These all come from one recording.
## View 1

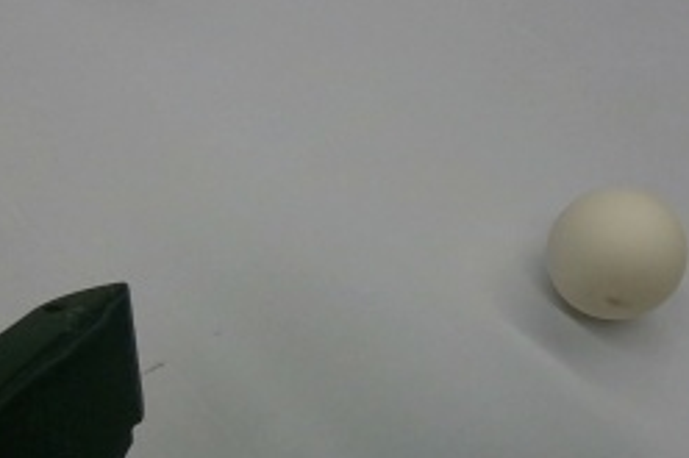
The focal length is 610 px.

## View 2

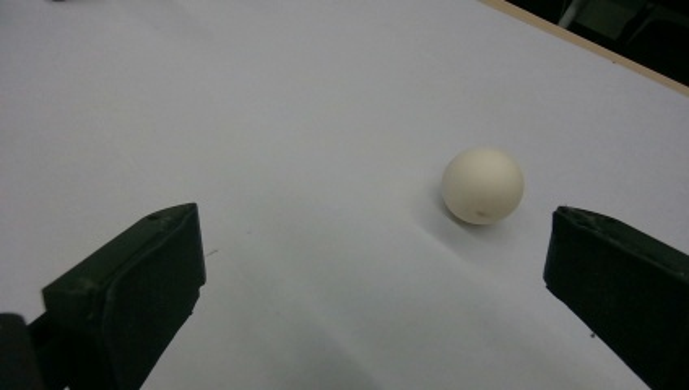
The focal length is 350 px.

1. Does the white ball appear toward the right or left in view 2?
right
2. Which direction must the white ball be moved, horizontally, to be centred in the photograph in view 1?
left
